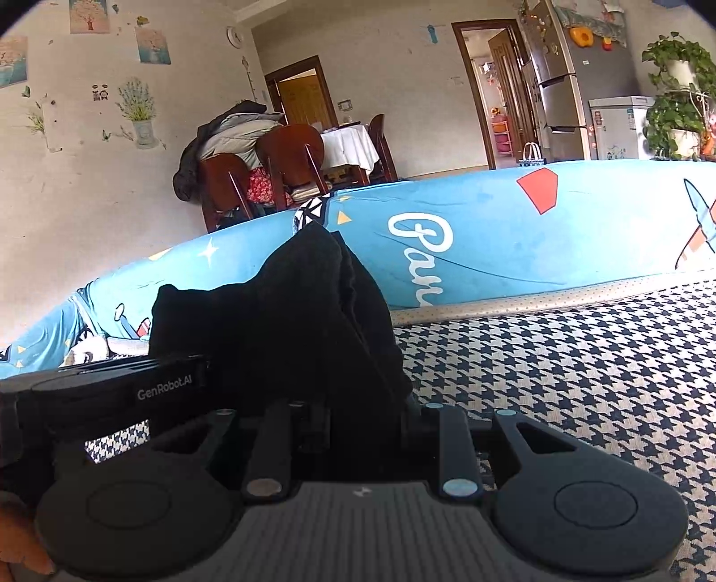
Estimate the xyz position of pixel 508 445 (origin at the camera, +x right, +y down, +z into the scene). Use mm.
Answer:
(35, 32, 70)

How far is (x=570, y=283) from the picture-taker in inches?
14.92

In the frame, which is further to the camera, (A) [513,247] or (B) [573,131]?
(B) [573,131]

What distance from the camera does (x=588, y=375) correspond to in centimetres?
26.3

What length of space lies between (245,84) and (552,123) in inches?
100.44

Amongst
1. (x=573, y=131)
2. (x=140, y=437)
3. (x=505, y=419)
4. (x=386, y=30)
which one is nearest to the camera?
(x=505, y=419)

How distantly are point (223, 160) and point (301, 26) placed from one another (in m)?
3.134

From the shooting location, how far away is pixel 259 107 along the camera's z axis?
1.491 meters

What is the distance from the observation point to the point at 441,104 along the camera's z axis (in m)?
3.318

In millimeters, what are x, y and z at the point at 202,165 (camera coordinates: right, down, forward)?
(-817, -750, 1466)

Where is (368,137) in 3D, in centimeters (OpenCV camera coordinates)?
(4.2, -100.8, 176.0)

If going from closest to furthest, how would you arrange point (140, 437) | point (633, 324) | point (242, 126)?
1. point (633, 324)
2. point (140, 437)
3. point (242, 126)

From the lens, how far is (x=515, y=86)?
325.3cm

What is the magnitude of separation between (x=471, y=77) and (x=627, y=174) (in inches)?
154.13

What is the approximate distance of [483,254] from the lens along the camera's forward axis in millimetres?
405

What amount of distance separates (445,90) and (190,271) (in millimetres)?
3906

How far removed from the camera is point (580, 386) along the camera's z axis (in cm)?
25.7

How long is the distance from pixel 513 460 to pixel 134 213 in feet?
5.737

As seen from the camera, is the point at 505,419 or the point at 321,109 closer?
the point at 505,419

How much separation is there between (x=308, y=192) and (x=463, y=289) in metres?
1.457

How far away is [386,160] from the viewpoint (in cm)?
203.0

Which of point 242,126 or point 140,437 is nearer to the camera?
point 140,437

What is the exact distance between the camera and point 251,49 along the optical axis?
93.40 inches
